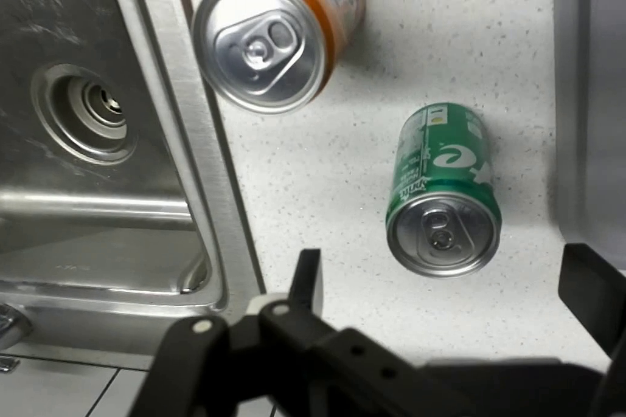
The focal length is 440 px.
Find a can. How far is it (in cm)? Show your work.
Position in the image: (441, 182)
Edges: (391, 189), (493, 189)
Size in the image = 493 − 391 = 102 px
True size ≈ 4.9 cm
Depth = focal length × true size / size in the image = 440 × 4.9 / 102 = 21.1 cm
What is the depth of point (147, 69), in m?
0.299
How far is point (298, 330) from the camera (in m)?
0.103
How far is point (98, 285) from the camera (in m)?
0.461
